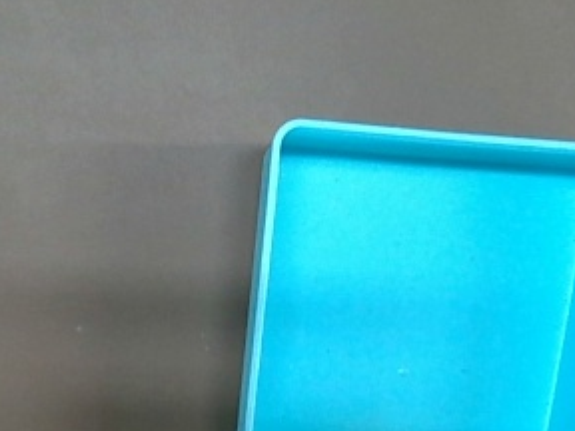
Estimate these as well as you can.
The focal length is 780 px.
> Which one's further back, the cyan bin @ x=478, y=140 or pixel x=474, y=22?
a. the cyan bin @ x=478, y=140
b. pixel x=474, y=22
b
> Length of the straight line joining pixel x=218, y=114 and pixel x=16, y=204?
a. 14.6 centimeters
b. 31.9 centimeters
a
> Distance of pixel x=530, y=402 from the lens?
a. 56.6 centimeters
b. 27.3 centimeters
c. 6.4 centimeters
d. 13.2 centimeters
a
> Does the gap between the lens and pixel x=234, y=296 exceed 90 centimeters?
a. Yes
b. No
b
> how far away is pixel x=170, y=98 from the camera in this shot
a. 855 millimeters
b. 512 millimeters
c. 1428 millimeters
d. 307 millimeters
b
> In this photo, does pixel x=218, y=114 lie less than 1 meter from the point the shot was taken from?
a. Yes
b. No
a
